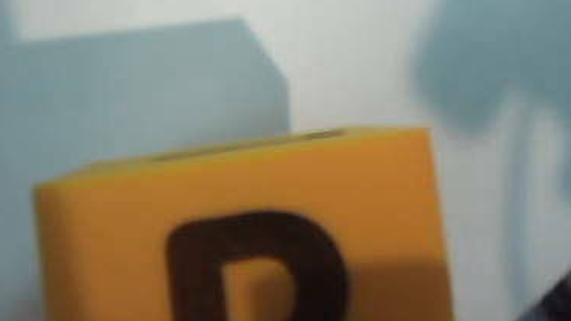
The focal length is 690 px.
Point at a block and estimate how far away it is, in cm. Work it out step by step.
Pixel: (250, 287)
Endpoints: (50, 316), (447, 275)
Size in the image = sqrt((447 - 50)**2 + (316 - 275)**2) = 399 px
True size ~ 5.0 cm
Depth = focal length * true size / size in the image = 690 * 5.0 / 399 = 8.6 cm
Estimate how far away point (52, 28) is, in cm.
15.4
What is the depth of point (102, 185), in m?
0.09
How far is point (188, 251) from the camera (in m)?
0.09
